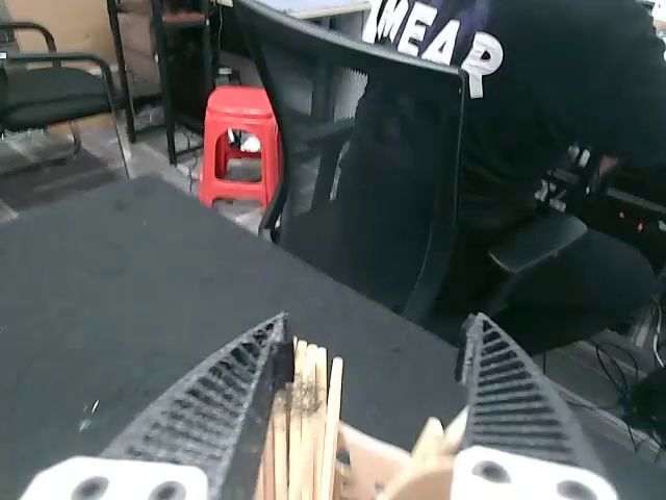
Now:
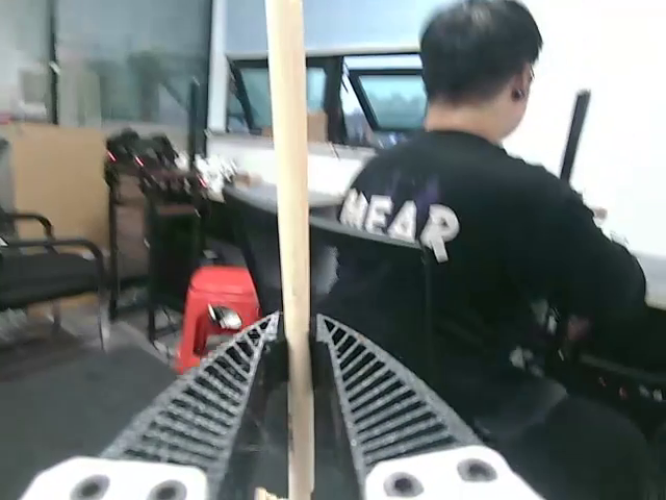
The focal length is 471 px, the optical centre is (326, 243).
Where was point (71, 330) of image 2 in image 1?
[92, 151]
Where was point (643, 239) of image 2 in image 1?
out of view
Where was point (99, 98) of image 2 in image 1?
out of view
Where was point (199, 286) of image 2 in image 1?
[216, 108]
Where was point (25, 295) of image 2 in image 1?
[40, 115]
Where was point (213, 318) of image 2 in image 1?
[233, 141]
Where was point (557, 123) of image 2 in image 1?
out of view
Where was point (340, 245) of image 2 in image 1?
[369, 69]
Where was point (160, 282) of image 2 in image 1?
[175, 102]
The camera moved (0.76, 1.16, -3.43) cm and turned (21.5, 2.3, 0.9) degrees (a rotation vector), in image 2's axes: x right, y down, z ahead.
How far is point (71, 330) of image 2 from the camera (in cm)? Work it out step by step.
Same point in image 1: (92, 151)
Lens distortion: small
With the camera's turn undone = (92, 151) rotated by (-21.5, -2.3, -0.9) degrees = (68, 334)
Parallax in y = 334 - 330 = 4 px, too small to triangulate
Estimated depth ~ 204.4 cm
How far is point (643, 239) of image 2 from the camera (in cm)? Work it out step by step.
Same point in image 1: out of view, so can't triangulate
Estimated depth ~ 163.5 cm
